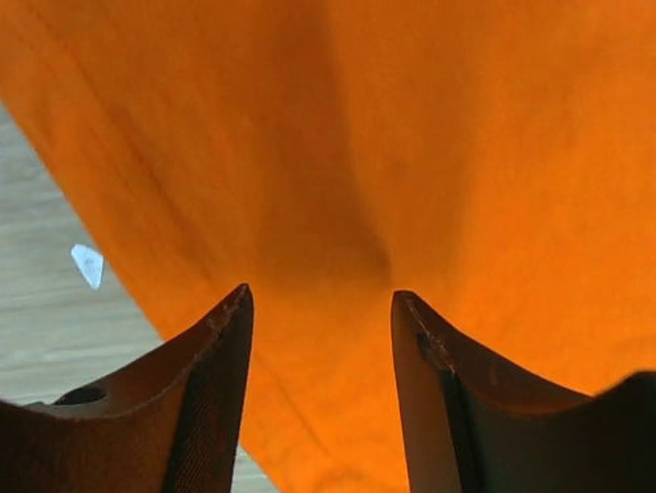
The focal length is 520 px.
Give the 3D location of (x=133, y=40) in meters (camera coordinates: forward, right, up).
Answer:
(0.118, -0.044, 0.047)

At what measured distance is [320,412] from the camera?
20.0 centimetres

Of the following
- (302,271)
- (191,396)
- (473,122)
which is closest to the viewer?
(191,396)

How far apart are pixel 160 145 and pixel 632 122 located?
12.0 cm

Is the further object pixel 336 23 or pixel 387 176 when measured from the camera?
pixel 387 176

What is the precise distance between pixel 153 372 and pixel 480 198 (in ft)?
0.32

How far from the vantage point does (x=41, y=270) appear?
0.16 meters

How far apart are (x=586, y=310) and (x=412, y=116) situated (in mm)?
92

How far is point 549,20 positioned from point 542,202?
4.9cm

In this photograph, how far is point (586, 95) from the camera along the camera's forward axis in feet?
0.41

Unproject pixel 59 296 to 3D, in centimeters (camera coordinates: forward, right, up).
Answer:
(16.8, -8.6, -1.6)

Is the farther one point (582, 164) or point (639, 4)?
point (582, 164)

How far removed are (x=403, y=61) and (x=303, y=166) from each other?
3.7cm

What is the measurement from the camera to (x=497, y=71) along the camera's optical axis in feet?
0.40

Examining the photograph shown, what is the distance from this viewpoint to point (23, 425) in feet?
0.14

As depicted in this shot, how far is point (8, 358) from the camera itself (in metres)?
0.18

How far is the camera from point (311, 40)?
118 millimetres

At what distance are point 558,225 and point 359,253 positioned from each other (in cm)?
5.8

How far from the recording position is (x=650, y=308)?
167mm

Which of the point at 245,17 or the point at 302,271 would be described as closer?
the point at 245,17

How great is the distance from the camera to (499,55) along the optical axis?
11.9 cm

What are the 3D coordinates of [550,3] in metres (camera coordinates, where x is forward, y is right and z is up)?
(0.112, 0.049, 0.054)

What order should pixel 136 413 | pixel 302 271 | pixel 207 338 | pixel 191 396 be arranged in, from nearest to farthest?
pixel 136 413
pixel 191 396
pixel 207 338
pixel 302 271
